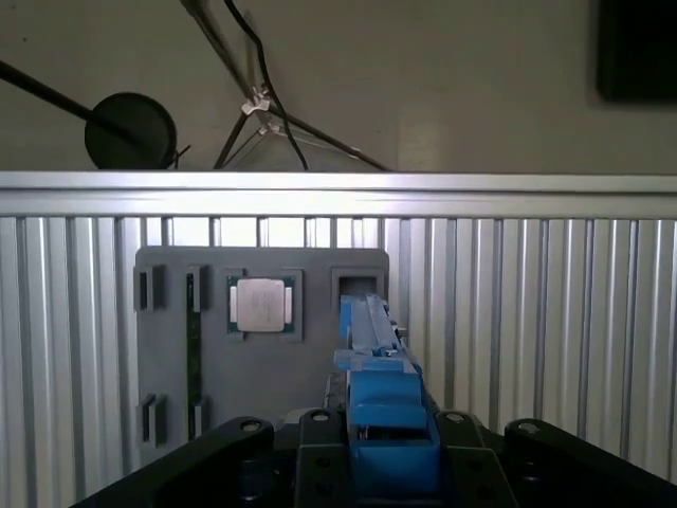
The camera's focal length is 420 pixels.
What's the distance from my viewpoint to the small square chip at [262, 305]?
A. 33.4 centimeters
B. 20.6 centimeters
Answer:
A
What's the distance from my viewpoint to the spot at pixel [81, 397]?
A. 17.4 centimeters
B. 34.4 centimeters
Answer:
B
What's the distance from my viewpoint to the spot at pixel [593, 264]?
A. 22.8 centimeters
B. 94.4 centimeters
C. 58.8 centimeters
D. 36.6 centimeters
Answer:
D
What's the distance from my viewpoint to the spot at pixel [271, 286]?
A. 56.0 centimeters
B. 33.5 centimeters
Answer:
B
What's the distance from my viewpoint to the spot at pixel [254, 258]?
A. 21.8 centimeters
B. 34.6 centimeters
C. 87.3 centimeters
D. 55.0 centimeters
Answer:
B
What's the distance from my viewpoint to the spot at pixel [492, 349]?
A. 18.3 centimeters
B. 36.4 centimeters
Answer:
B
